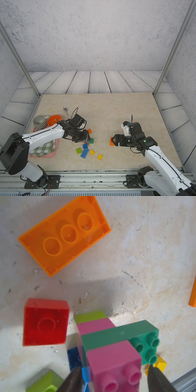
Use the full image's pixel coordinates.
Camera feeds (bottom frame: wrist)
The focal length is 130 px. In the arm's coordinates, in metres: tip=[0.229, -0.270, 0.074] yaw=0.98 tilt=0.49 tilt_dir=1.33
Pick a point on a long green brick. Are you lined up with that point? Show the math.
Long green brick: pixel (123, 335)
Spot straight below the gripper: (112, 371)
Error right in the image ≈ 0.013 m
Error up in the image ≈ 0.020 m
Image right, in the arm's axes = (cos(yaw), sin(yaw)) = (cos(0.98), sin(0.98)) = (0.557, 0.830)
Image up, in the arm's axes = (-sin(yaw), cos(yaw)) = (-0.830, 0.557)
Move = error right × image right + error up × image up = 0.013 × (0.557, 0.830) + 0.020 × (-0.830, 0.557) = (-0.009, 0.022) m
Goal = tip + move = (0.229, -0.270) + (-0.009, 0.022) = (0.220, -0.248) m
Distance to move = √((-0.009)² + 0.022²) = 0.024 m
Lined up (within 0.02 m)? 0.024 ≥ 0.02, so no
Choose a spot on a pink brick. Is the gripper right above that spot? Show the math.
Pink brick: pixel (112, 361)
Spot straight below the gripper: (112, 371)
Error right in the image ≈ -0.006 m
Error up in the image ≈ 0.019 m
Image right, in the arm's axes = (cos(yaw), sin(yaw)) = (cos(0.98), sin(0.98)) = (0.557, 0.830)
Image up, in the arm's axes = (-sin(yaw), cos(yaw)) = (-0.830, 0.557)
Move = error right × image right + error up × image up = -0.006 × (0.557, 0.830) + 0.019 × (-0.830, 0.557) = (-0.019, 0.006) m
Goal = tip + move = (0.229, -0.270) + (-0.019, 0.006) = (0.210, -0.264) m
Distance to move = √((-0.019)² + 0.006²) = 0.01992 m
Lined up (within 0.02 m)? 0.01992 < 0.02, so yes
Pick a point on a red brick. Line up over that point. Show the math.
Red brick: pixel (46, 322)
Spot straight below the gripper: (112, 371)
Error right in the image ≈ -0.039 m
Error up in the image ≈ 0.027 m
Image right, in the arm's axes = (cos(yaw), sin(yaw)) = (cos(0.98), sin(0.98)) = (0.557, 0.830)
Image up, in the arm's axes = (-sin(yaw), cos(yaw)) = (-0.830, 0.557)
Move = error right × image right + error up × image up = -0.039 × (0.557, 0.830) + 0.027 × (-0.830, 0.557) = (-0.044, -0.017) m
Goal = tip + move = (0.229, -0.270) + (-0.044, -0.017) = (0.185, -0.287) m
Distance to move = √((-0.044)² + (-0.017)²) = 0.047 m
Already lined up (within 0.02 m)? 0.047 ≥ 0.02, so no
